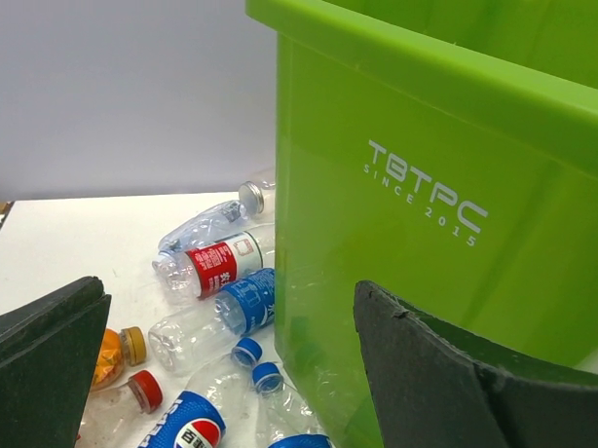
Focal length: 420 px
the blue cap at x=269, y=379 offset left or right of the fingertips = 33 mm right.
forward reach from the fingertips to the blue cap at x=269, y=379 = 89 mm.
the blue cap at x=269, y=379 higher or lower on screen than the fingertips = Lower.
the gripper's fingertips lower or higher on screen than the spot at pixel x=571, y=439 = Higher.
